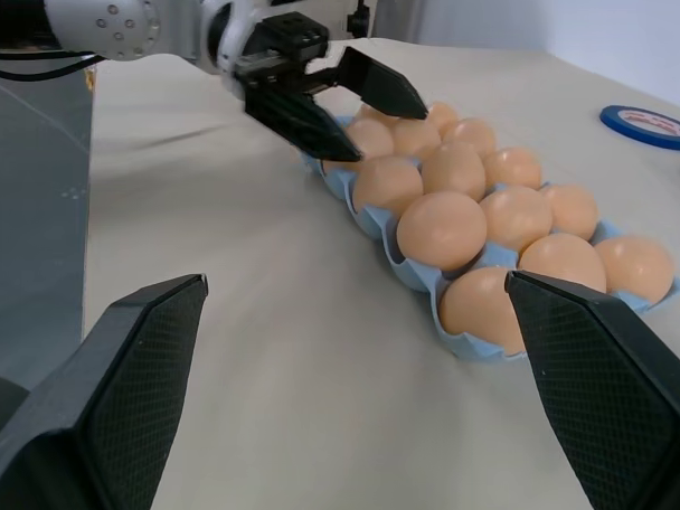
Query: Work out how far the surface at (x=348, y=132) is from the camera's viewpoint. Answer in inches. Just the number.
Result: 11.1
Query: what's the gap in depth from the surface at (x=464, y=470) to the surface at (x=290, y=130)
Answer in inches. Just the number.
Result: 3.7
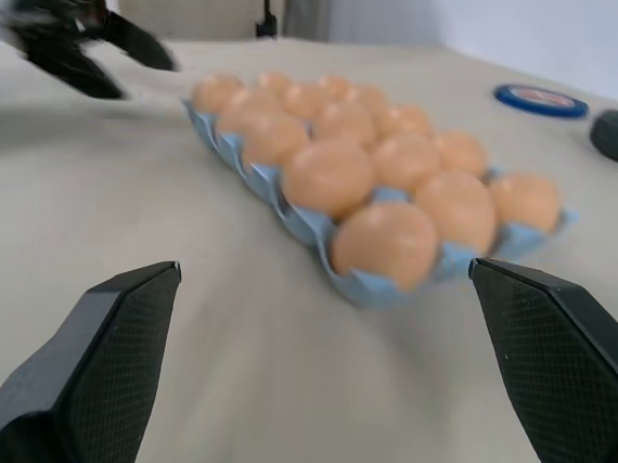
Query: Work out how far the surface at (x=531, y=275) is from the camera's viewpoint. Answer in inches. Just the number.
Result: 3.2
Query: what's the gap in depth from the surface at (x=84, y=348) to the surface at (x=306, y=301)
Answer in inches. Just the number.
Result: 5.5
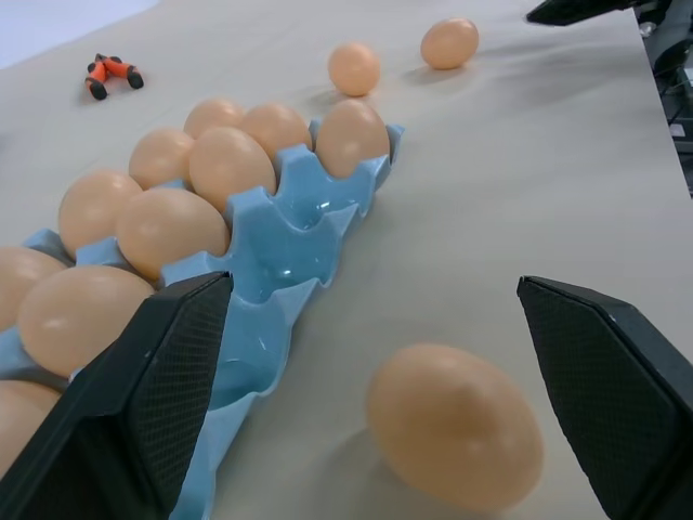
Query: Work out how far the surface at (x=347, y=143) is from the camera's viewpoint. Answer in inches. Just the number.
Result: 8.6
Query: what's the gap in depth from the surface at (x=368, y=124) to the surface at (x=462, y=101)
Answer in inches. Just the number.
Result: 3.7
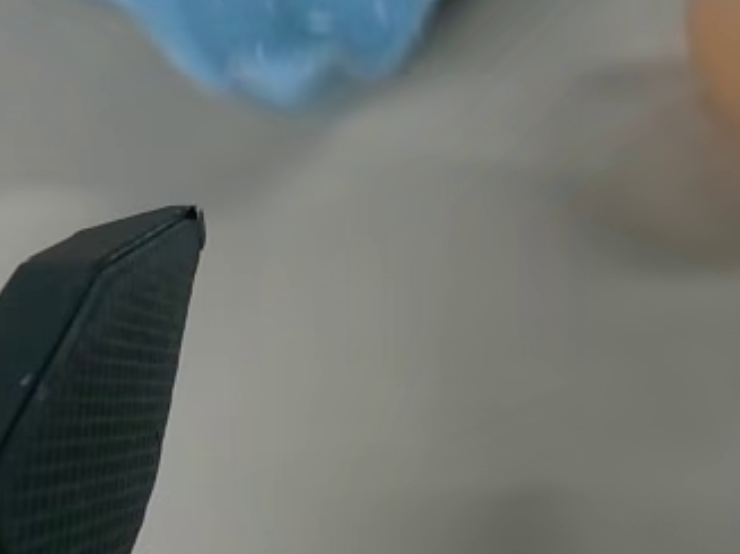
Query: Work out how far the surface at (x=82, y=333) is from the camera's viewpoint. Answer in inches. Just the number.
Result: 2.8
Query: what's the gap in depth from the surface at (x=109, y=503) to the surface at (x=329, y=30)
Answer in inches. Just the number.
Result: 3.9
